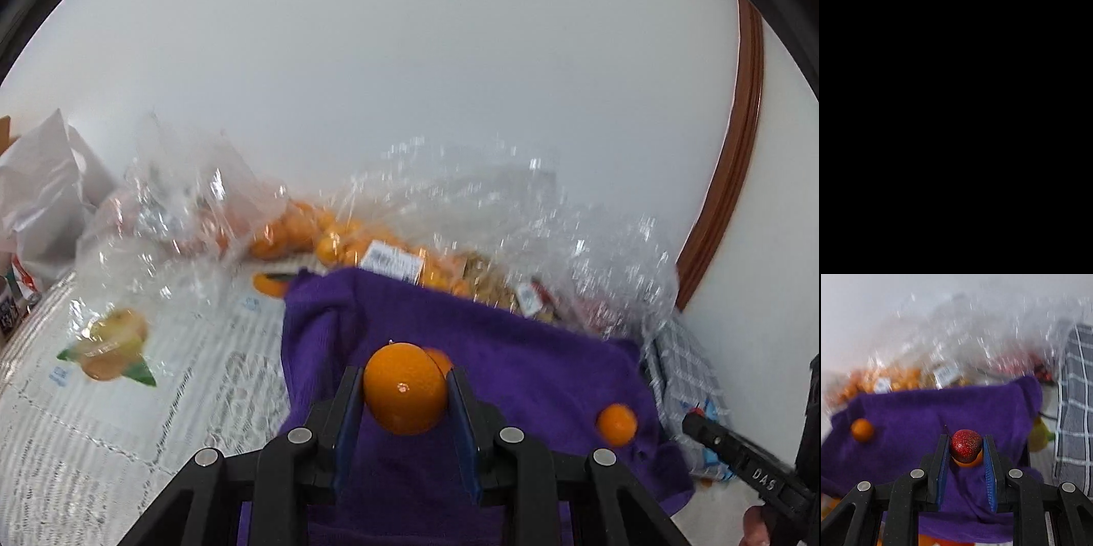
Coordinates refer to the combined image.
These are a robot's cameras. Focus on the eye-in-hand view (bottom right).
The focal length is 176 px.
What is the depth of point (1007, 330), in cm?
27.1
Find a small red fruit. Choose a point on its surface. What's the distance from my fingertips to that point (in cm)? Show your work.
Where the fingertips would meet: pixel (967, 444), depth ≈ 12.9 cm
Small red fruit: pixel (965, 444), depth ≈ 11.0 cm
Forward = object depth − fingertip depth = 11.0 − 12.9 = -1.9 cm
Right of the fingertips ≈ -0.2 cm
Down from the fingertips ≈ -0.5 cm
Straight-line distance = √(forward² + right² + down²) = √((-1.9)² + (-0.2)² + (-0.5)²) = 2.0 cm
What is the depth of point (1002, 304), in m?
0.222
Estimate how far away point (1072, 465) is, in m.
0.149
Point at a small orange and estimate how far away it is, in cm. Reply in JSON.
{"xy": [862, 429], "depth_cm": 24.9}
